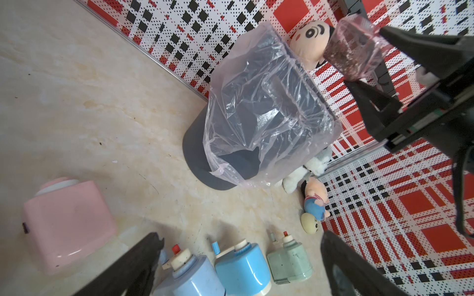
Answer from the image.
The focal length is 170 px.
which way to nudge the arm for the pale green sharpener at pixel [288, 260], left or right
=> right
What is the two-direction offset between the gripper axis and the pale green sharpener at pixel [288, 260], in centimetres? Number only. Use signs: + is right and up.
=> (11.2, -29.7)
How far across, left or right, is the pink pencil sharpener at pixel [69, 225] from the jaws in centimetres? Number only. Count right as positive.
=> -15.8
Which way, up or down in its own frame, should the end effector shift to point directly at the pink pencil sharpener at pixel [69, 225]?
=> down
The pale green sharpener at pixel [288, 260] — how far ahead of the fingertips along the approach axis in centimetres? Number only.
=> 16.4
